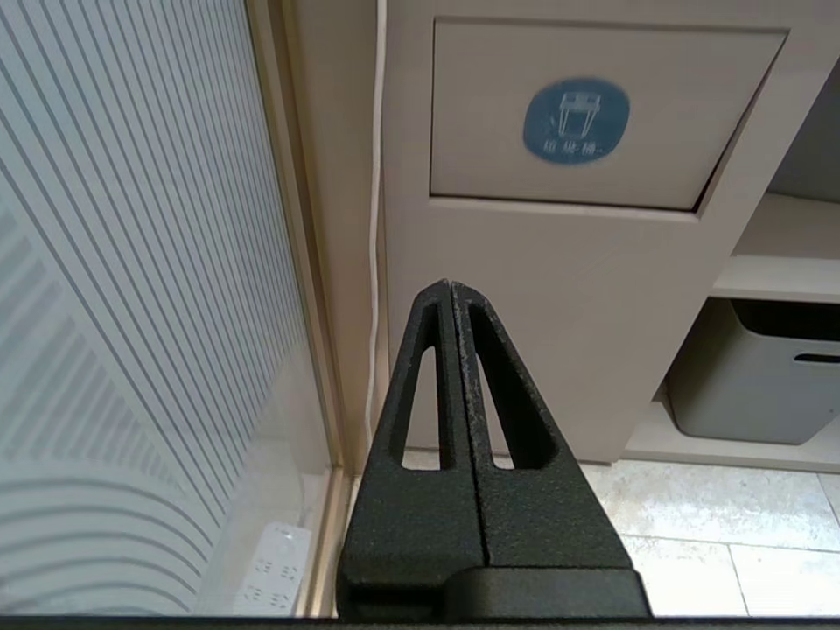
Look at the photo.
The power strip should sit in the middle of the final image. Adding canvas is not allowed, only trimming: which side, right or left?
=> right
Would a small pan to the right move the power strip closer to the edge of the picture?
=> yes
